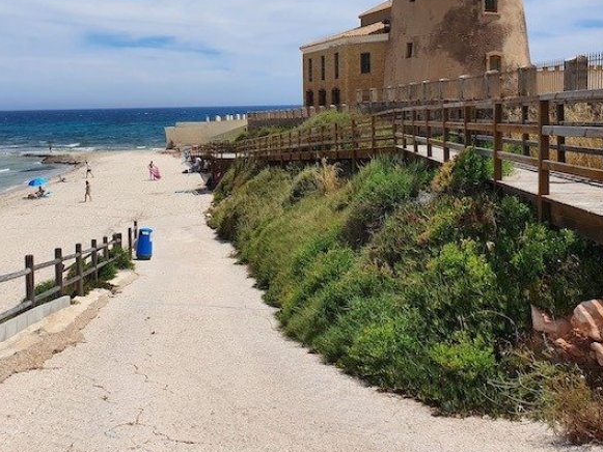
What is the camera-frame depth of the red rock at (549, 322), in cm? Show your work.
Opposite edges: (530, 313), (570, 329)
Real span parallel to the image plane ≈ 39.9 cm
Span in pixels = √((570 - 530)² + (329 - 313)²) = 43 px
Focal length ≈ 690 px
Distance = focal length × real span / span in pixels = 690 × 39.9 / 43 = 640.3 cm
